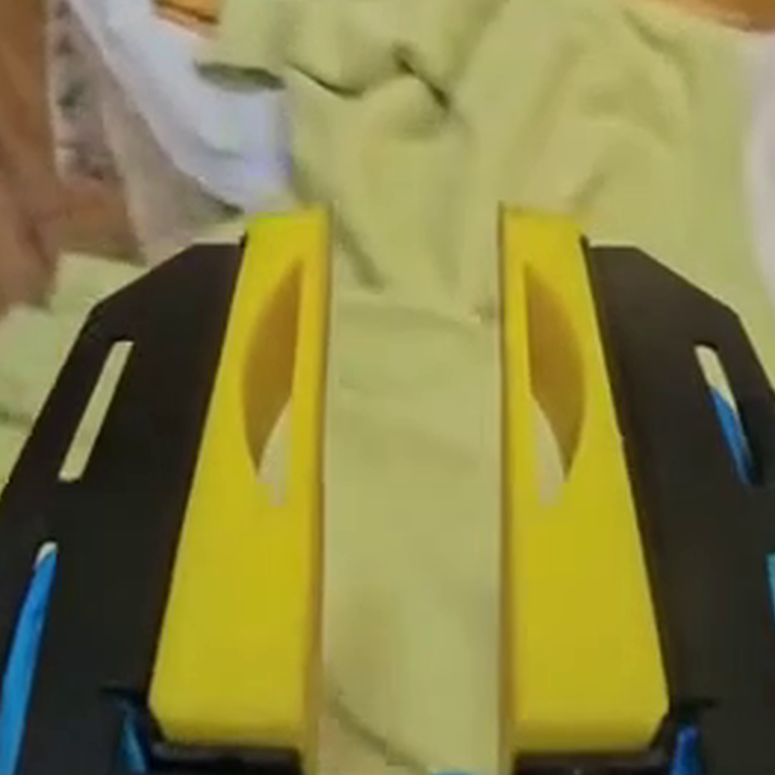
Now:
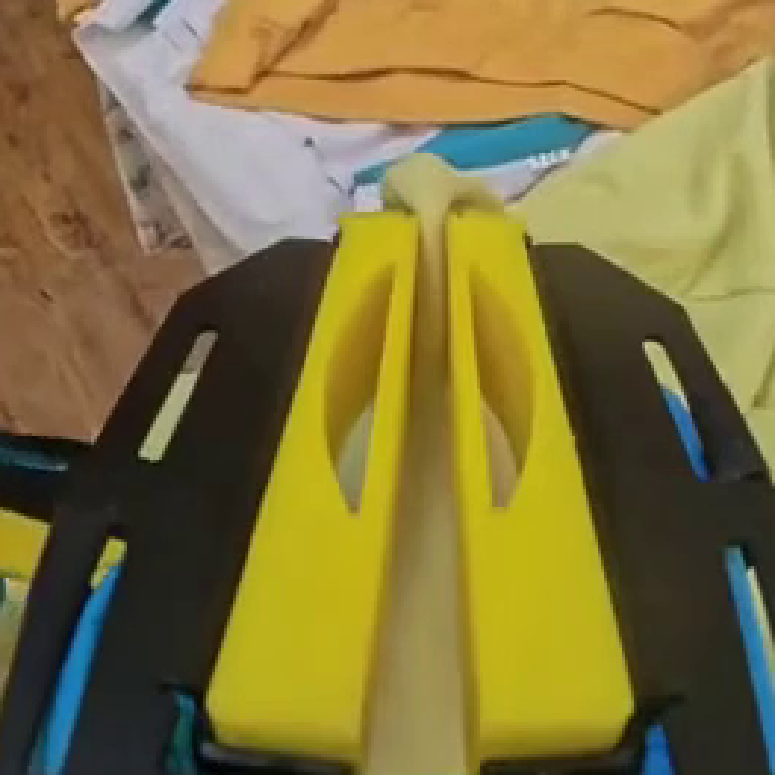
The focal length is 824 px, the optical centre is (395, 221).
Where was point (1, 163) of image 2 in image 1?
out of view
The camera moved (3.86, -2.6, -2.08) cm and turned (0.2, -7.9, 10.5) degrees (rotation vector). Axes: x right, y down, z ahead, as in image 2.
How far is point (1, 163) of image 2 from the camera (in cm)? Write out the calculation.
Same point in image 1: out of view, so can't triangulate
Estimated depth ≈ 169.7 cm
